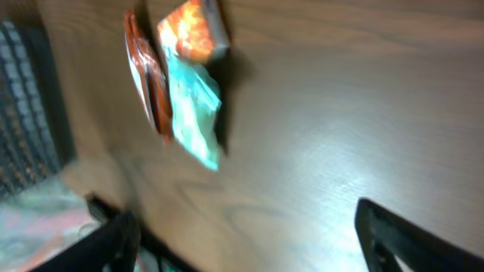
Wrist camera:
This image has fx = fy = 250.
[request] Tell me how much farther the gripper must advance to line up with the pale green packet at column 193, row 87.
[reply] 15.0 cm
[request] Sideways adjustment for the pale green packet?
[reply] 4.3 cm to the left
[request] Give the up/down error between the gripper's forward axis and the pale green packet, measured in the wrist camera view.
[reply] 1.8 cm up
